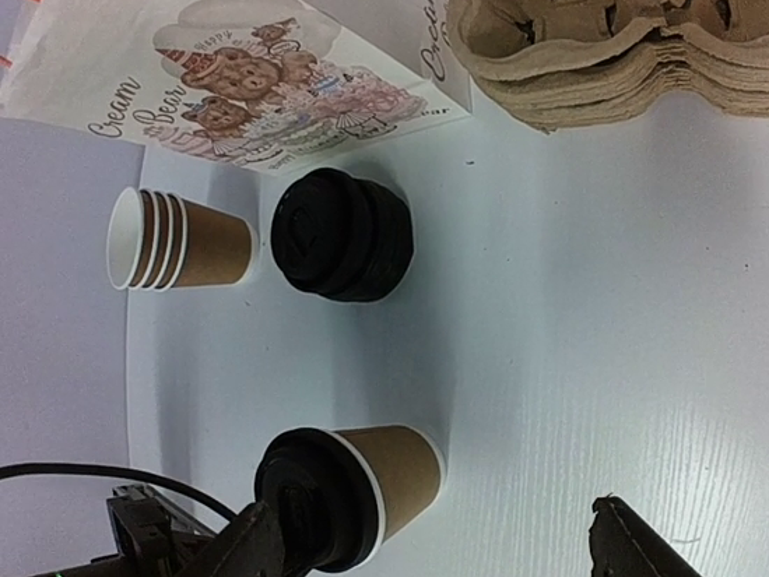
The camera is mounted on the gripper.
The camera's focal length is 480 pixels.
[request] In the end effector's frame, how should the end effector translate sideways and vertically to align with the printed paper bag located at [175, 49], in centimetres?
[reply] You'd move 13.7 cm to the left and 10.9 cm up.
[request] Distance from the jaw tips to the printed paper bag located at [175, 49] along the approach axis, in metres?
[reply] Around 0.185 m to go.
